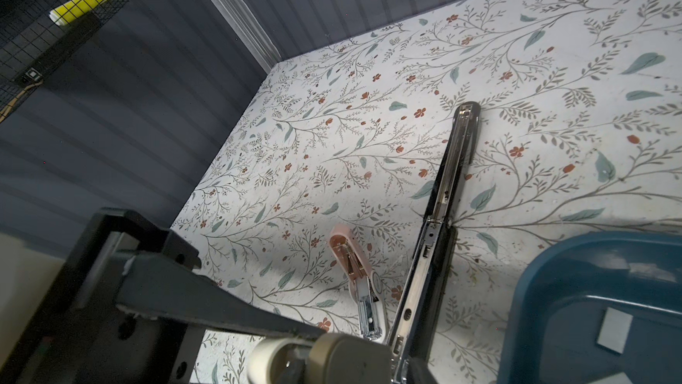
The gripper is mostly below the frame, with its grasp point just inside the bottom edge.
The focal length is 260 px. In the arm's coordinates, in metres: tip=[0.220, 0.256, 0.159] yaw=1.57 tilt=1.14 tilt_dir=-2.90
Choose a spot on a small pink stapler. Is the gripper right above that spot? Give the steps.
Small pink stapler: pixel (349, 259)
Spot straight below the gripper: (354, 372)
Offset right in the image ≈ -0.061 m
Offset up in the image ≈ 0.107 m
Image right, in the arm's axes = (cos(yaw), sin(yaw)) = (cos(1.57), sin(1.57)) = (0.001, 1.000)
Image up, in the arm's axes = (-sin(yaw), cos(yaw)) = (-1.000, 0.001)
Move = offset right × image right + offset up × image up = -0.061 × (0.001, 1.000) + 0.107 × (-1.000, 0.001) = (-0.107, -0.061) m
New position = tip + move = (0.220, 0.256) + (-0.107, -0.061) = (0.113, 0.195) m
Length of the move = √((-0.107)² + (-0.061)²) = 0.123 m
Lined up (within 0.02 m)? 0.123 ≥ 0.02, so no
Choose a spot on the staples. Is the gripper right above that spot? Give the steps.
Staples: pixel (615, 330)
Spot straight below the gripper: (354, 372)
Offset right in the image ≈ 0.119 m
Offset up in the image ≈ 0.030 m
Image right, in the arm's axes = (cos(yaw), sin(yaw)) = (cos(1.57), sin(1.57)) = (0.001, 1.000)
Image up, in the arm's axes = (-sin(yaw), cos(yaw)) = (-1.000, 0.001)
Move = offset right × image right + offset up × image up = 0.119 × (0.001, 1.000) + 0.030 × (-1.000, 0.001) = (-0.030, 0.119) m
New position = tip + move = (0.220, 0.256) + (-0.030, 0.119) = (0.190, 0.375) m
Length of the move = √((-0.030)² + 0.119²) = 0.123 m
Lined up (within 0.02 m)? 0.123 ≥ 0.02, so no
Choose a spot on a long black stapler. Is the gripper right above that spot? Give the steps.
Long black stapler: pixel (442, 223)
Spot straight below the gripper: (354, 372)
Offset right in the image ≈ 0.030 m
Offset up in the image ≈ 0.126 m
Image right, in the arm's axes = (cos(yaw), sin(yaw)) = (cos(1.57), sin(1.57)) = (0.001, 1.000)
Image up, in the arm's axes = (-sin(yaw), cos(yaw)) = (-1.000, 0.001)
Move = offset right × image right + offset up × image up = 0.030 × (0.001, 1.000) + 0.126 × (-1.000, 0.001) = (-0.126, 0.030) m
New position = tip + move = (0.220, 0.256) + (-0.126, 0.030) = (0.094, 0.286) m
Length of the move = √((-0.126)² + 0.030²) = 0.130 m
Lined up (within 0.02 m)? 0.130 ≥ 0.02, so no
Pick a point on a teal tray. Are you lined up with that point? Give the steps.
Teal tray: pixel (518, 319)
Spot straight below the gripper: (354, 372)
Offset right in the image ≈ 0.063 m
Offset up in the image ≈ 0.030 m
Image right, in the arm's axes = (cos(yaw), sin(yaw)) = (cos(1.57), sin(1.57)) = (0.001, 1.000)
Image up, in the arm's axes = (-sin(yaw), cos(yaw)) = (-1.000, 0.001)
Move = offset right × image right + offset up × image up = 0.063 × (0.001, 1.000) + 0.030 × (-1.000, 0.001) = (-0.030, 0.063) m
New position = tip + move = (0.220, 0.256) + (-0.030, 0.063) = (0.190, 0.319) m
Length of the move = √((-0.030)² + 0.063²) = 0.070 m
Lined up (within 0.02 m)? 0.070 ≥ 0.02, so no
